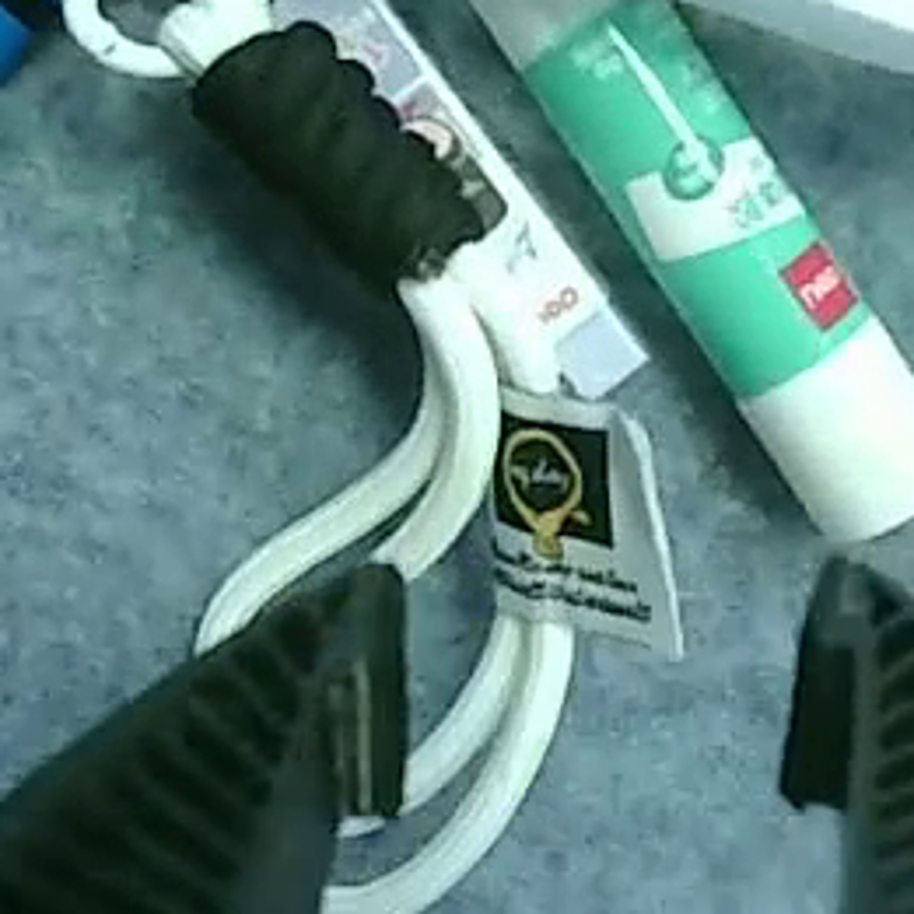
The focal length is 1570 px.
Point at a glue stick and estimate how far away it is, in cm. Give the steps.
Location: (831, 397)
Endpoints: (652, 272), (787, 183)
Size in the image = √((787 − 652)² + (272 − 183)²) = 162 px
Actual size ≈ 1.9 cm
Depth = focal length × actual size ÷ size in the image = 1570 × 1.9 ÷ 162 = 18.4 cm
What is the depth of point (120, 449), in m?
0.200
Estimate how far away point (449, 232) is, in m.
0.172
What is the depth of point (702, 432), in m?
0.202
